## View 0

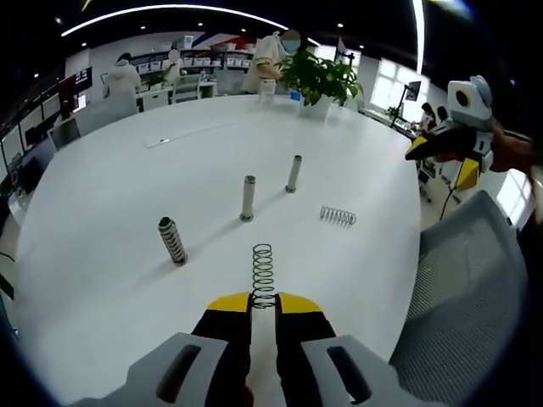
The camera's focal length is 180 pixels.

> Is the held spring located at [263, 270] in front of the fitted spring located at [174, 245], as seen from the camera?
nope
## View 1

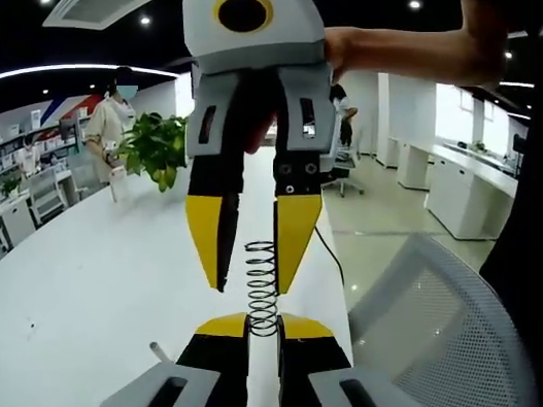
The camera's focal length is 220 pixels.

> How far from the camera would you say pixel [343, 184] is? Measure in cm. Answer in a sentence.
I'd say 312.6 cm.
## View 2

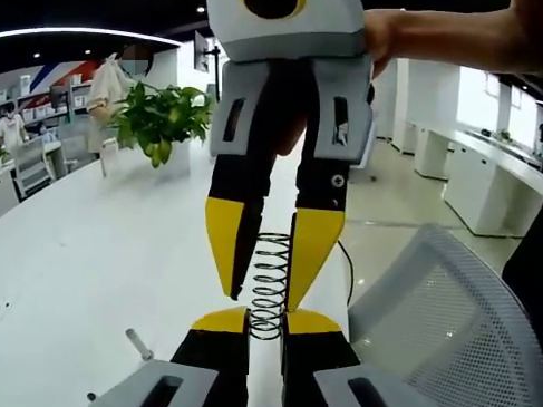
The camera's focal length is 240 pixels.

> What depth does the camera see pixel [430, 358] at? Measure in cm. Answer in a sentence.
It's 16.3 cm away.
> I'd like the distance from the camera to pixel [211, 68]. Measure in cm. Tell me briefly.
205.3 cm.
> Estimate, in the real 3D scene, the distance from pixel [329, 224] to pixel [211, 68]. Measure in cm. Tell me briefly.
Roughly 247.3 cm in a straight line.
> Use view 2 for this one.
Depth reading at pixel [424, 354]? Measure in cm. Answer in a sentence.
The depth is 17.3 cm.
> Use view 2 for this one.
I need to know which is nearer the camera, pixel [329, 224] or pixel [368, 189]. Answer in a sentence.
Pixel [329, 224] is closer to the camera.
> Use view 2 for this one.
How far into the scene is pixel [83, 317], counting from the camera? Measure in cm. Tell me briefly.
Roughly 24.3 cm from the viewpoint.
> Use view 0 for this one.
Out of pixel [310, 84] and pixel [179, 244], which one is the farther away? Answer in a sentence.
Pixel [310, 84] lies farther out.
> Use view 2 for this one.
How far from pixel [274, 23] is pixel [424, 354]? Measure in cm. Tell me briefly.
Best guess: 30.6 cm.
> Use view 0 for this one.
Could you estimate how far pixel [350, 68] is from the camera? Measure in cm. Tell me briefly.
50.6 cm.
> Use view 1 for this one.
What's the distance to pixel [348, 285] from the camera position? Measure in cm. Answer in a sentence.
I'd estimate 138.4 cm.
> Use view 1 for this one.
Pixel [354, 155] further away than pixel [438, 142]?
nope
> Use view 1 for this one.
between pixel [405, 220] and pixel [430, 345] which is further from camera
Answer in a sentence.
It's pixel [405, 220].
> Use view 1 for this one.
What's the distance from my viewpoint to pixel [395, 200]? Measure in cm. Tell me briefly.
Around 270.8 cm.
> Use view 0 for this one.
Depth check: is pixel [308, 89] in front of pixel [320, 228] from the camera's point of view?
nope
